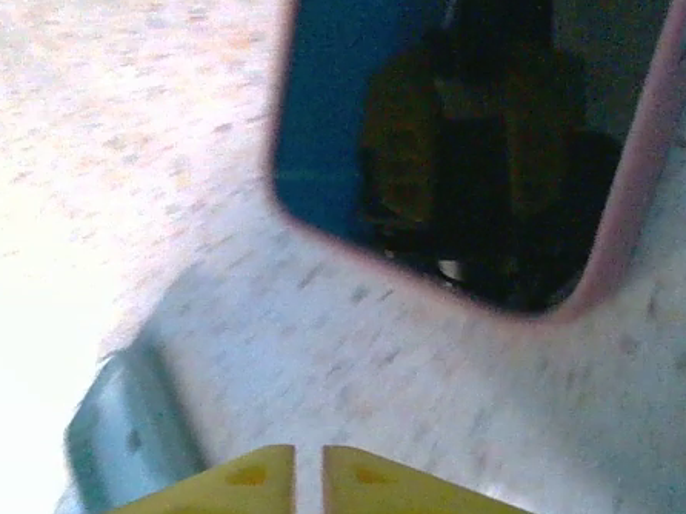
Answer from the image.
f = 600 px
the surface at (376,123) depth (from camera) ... 11 centimetres
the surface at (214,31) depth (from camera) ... 15 centimetres
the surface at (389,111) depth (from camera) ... 11 centimetres
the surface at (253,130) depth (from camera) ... 15 centimetres
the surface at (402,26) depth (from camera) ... 11 centimetres
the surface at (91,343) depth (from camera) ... 22 centimetres
